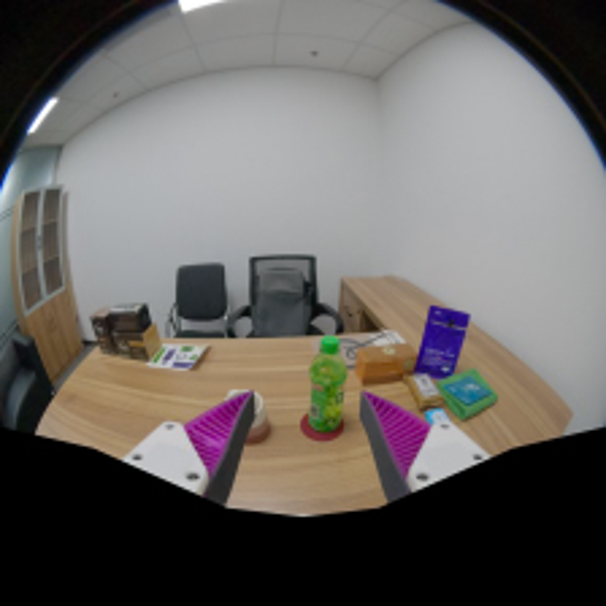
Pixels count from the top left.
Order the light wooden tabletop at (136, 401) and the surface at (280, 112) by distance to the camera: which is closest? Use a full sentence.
Comparing the light wooden tabletop at (136, 401) and the surface at (280, 112), the smaller distance from the camera belongs to the light wooden tabletop at (136, 401).

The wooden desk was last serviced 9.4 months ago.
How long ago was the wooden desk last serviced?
9.4 months ago

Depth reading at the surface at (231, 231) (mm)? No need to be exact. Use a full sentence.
In this image, the depth of the surface at (231, 231) is roughly 1634 millimetres.

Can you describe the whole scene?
This is a wide, fisheye view of an office with plain white walls and a wood-look desk. Various packets, boxes and a bottle sit on the desk, and two dark chairs stand on its far side. A tall wooden cabinet with glass doors is at the left, and the gripper's jaws reach in from below.

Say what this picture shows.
A two-jawed gripper faces a wooden office desk with a drink bottle, packages and other small items on it, with chairs behind.

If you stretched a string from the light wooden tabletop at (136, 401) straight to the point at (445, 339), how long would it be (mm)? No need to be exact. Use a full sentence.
Going straight from the light wooden tabletop at (136, 401) to the point at (445, 339) covers 805 millimetres.

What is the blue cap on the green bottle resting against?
The cap on the green bottle is green, not blue, and it isn't resting against anything.

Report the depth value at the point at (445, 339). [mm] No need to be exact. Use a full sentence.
The camera is separated from the point at (445, 339) by 532 millimetres.

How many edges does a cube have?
Twelve edges

